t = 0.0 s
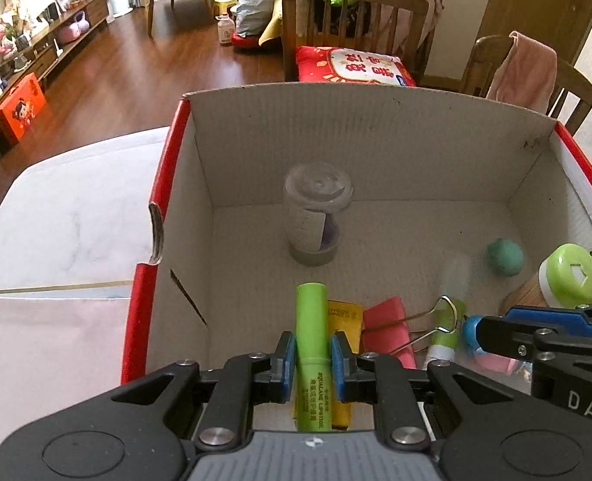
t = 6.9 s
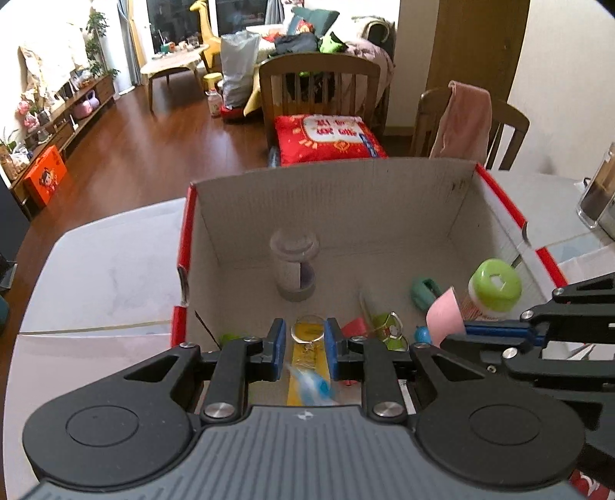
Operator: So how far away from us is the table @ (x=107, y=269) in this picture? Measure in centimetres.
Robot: 29.6 centimeters.
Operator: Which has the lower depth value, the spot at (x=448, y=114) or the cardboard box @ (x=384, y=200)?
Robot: The cardboard box @ (x=384, y=200).
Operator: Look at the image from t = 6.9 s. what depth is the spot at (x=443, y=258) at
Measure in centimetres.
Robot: 30.0 centimeters.
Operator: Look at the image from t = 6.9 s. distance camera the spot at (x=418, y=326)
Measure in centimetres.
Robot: 25.0 centimeters.
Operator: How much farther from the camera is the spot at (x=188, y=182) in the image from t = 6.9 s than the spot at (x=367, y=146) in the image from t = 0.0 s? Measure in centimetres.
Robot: 142.6 centimeters.
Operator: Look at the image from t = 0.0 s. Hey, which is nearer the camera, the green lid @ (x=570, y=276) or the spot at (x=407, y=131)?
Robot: The green lid @ (x=570, y=276).
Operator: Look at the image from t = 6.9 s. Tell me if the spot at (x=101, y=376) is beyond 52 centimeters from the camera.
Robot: No.
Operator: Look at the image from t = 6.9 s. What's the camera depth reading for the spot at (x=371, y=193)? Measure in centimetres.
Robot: 25.8 centimeters.
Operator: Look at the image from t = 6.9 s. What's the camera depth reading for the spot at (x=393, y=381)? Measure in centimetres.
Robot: 7.3 centimeters.
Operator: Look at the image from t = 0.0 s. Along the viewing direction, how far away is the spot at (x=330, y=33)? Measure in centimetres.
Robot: 134.0 centimeters.
